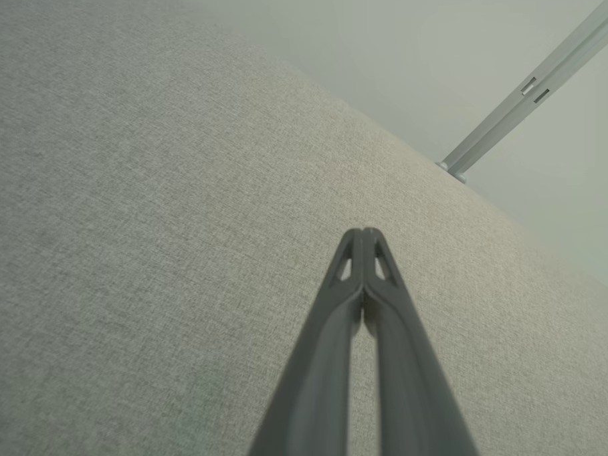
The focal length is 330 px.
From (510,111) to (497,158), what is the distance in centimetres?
11.6

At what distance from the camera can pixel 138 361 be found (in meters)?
0.15

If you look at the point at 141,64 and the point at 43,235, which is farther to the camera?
the point at 141,64

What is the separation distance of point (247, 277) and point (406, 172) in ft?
0.75

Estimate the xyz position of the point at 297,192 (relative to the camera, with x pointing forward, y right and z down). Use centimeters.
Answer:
(24.3, -0.4, -2.6)

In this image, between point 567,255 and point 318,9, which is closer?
point 318,9

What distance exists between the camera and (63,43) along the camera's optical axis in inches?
9.06

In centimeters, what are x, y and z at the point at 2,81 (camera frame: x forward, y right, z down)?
(19.2, -16.5, -8.1)

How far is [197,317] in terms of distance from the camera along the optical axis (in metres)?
0.17

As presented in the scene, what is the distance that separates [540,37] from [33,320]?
753 mm

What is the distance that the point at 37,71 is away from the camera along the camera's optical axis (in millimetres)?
207

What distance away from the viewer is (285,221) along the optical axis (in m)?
0.22

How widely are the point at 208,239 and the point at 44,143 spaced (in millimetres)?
96

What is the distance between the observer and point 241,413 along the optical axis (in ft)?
0.49

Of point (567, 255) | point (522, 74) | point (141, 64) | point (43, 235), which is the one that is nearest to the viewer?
point (43, 235)

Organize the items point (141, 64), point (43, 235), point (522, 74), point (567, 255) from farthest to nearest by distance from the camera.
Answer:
1. point (567, 255)
2. point (522, 74)
3. point (141, 64)
4. point (43, 235)

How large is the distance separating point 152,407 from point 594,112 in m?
0.85

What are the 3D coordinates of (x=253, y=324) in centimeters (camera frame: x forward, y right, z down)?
(17.5, -2.5, 5.0)

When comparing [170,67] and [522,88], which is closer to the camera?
[170,67]

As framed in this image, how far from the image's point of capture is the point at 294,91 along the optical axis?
1.099 feet

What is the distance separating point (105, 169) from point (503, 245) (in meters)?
0.38

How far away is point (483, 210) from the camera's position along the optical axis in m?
0.39

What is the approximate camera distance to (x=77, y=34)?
0.24 m
